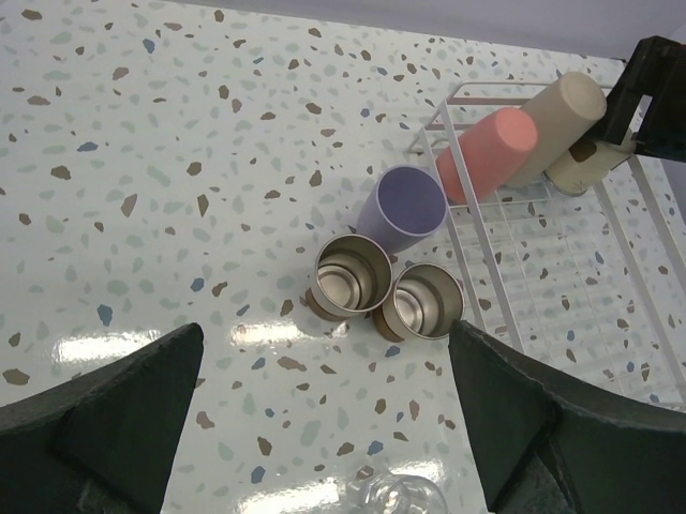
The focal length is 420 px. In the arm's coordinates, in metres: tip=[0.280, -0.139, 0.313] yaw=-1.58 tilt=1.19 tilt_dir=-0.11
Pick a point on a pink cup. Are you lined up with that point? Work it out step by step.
Pink cup: at (501, 141)
Going straight down, the gripper lands at: (258, 379)
Gap right in the picture ≈ 0.207 m
Gap up in the picture ≈ 0.221 m
Picture right, in the arm's axes = (cos(yaw), sin(yaw)) = (cos(-1.58), sin(-1.58)) = (-0.009, -1.000)
Picture up, in the arm's axes = (-sin(yaw), cos(yaw)) = (1.000, -0.009)
Move = gap right * picture right + gap up * picture up = 0.207 * (-0.009, -1.000) + 0.221 * (1.000, -0.009) = (0.219, -0.209) m
Target = tip + move = (0.280, -0.139) + (0.219, -0.209) = (0.499, -0.348) m
Distance to move = sqrt(0.219^2 + (-0.209)^2) = 0.303 m
Lined up (within 0.02 m)? 0.303 >= 0.02, so no
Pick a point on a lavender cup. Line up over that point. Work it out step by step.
Lavender cup: at (405, 206)
Going straight down, the gripper lands at: (258, 379)
Gap right in the picture ≈ 0.143 m
Gap up in the picture ≈ 0.186 m
Picture right, in the arm's axes = (cos(yaw), sin(yaw)) = (cos(-1.58), sin(-1.58)) = (-0.009, -1.000)
Picture up, in the arm's axes = (-sin(yaw), cos(yaw)) = (1.000, -0.009)
Move = gap right * picture right + gap up * picture up = 0.143 * (-0.009, -1.000) + 0.186 * (1.000, -0.009) = (0.185, -0.145) m
Target = tip + move = (0.280, -0.139) + (0.185, -0.145) = (0.465, -0.284) m
Distance to move = sqrt(0.185^2 + (-0.145)^2) = 0.235 m
Lined up before the move (within 0.02 m)? 0.235 >= 0.02, so no
